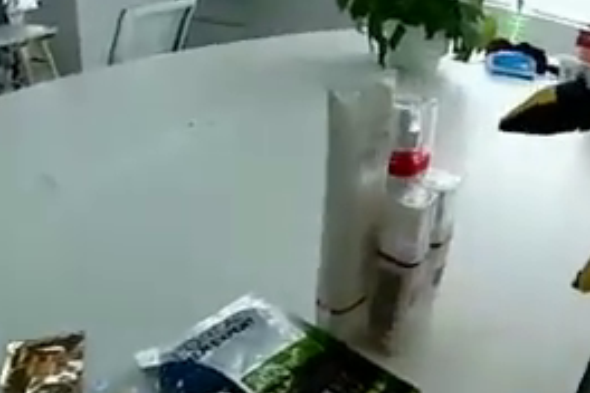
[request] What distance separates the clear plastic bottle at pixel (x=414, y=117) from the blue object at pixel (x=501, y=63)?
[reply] 1113 millimeters
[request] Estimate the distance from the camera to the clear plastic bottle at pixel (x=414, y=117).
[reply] 284 millimeters
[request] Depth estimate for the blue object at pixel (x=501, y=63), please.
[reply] 1150 millimeters
